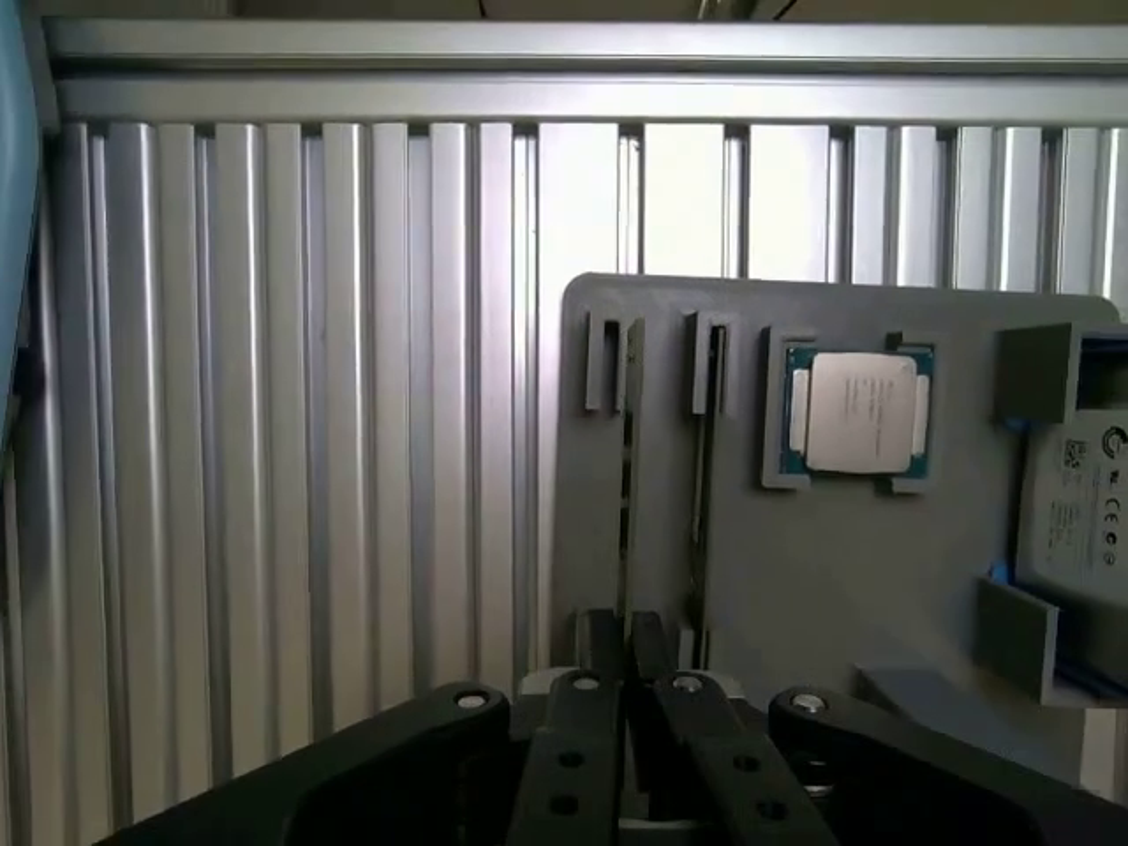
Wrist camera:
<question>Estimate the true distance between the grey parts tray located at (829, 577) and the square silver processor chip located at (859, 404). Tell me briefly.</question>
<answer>Best guess: 6.6 cm.</answer>
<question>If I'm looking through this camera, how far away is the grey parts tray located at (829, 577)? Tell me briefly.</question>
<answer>About 25.6 cm.</answer>
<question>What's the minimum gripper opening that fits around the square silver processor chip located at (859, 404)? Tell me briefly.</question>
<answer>Around 4.0 cm across.</answer>
